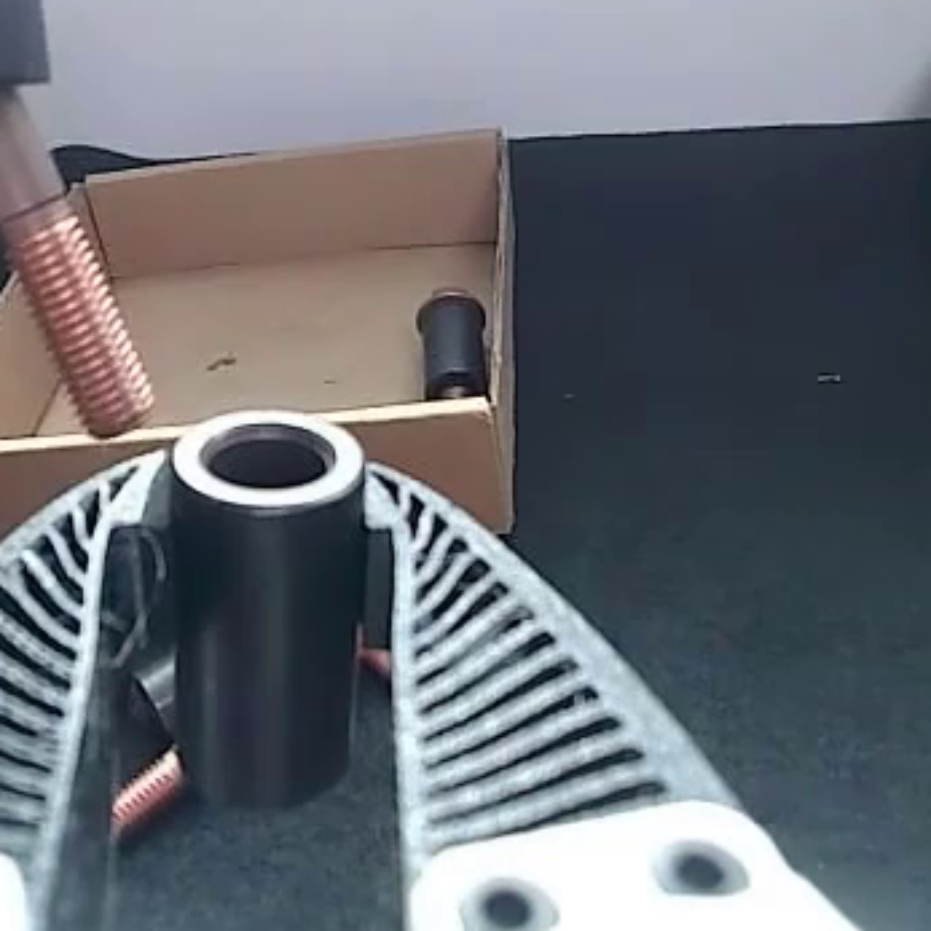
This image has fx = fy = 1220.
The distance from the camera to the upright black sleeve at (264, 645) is 12.1 cm.
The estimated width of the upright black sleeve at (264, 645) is 1.9 cm.
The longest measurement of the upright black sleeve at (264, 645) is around 4.1 cm.
